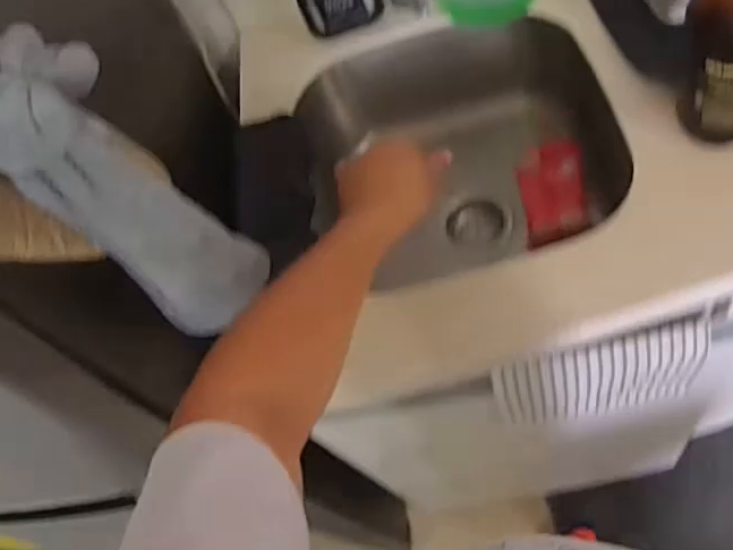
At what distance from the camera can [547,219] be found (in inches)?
34.88

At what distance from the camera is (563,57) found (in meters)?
0.88

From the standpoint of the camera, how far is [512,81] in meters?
0.91

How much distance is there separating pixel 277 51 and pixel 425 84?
0.21 metres

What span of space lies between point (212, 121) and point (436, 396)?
1.445 ft

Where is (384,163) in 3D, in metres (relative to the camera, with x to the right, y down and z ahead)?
(0.014, -0.092, 0.574)

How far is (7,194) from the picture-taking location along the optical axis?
41.3 cm

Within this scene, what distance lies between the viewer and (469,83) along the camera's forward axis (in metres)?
0.91

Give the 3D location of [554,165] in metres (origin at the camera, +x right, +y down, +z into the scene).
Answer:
(0.252, -0.146, 0.905)

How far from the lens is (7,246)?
1.332 ft

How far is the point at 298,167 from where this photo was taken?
0.89 metres

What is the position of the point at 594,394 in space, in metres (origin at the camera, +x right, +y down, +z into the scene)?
(0.260, 0.143, 0.772)

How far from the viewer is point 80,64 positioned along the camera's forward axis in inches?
16.41

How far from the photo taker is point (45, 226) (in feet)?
1.48
